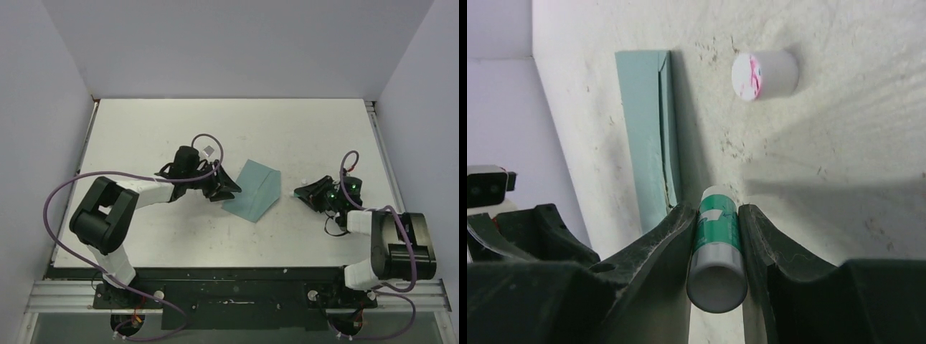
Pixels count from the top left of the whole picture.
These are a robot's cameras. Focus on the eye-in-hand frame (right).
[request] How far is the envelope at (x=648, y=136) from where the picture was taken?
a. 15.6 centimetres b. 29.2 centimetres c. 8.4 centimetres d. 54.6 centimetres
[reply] b. 29.2 centimetres
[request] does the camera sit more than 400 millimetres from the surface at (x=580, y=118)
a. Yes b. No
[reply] a. Yes
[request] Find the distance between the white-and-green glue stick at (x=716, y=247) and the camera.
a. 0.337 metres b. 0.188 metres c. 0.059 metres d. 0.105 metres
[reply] d. 0.105 metres
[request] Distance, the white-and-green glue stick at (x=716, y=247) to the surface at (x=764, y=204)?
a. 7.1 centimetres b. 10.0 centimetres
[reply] a. 7.1 centimetres
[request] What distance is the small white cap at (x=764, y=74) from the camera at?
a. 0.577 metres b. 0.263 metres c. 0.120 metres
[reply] c. 0.120 metres
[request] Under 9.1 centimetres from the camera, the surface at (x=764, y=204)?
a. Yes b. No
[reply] b. No
